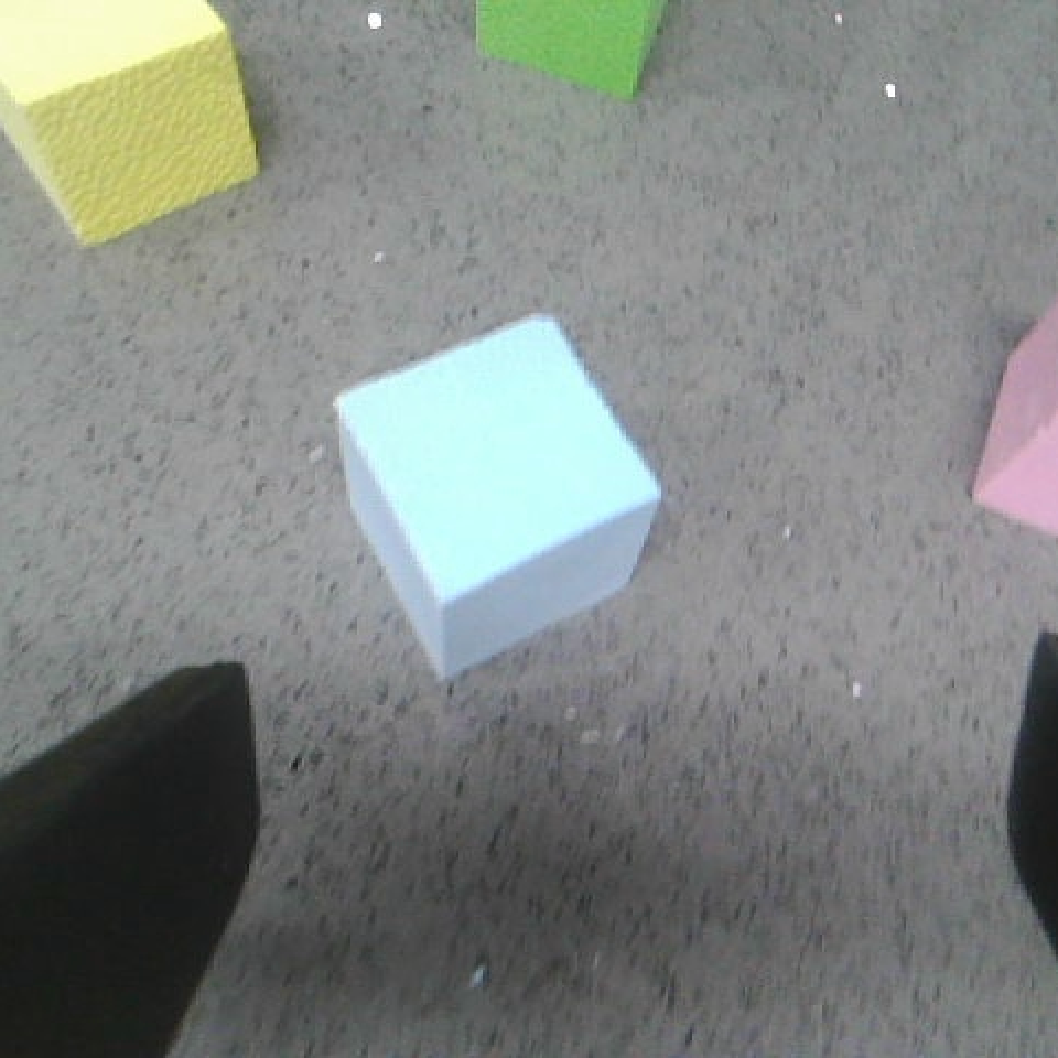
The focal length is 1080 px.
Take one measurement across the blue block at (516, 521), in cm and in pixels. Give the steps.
Real size ≈ 8.0 cm
Edge pixels: (433, 357), (565, 616)
Size in pixels = sqrt((565 - 433)^2 + (616 - 357)^2) = 291 px
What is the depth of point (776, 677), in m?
0.31
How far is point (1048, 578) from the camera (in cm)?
33.7
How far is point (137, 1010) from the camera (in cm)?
8.0
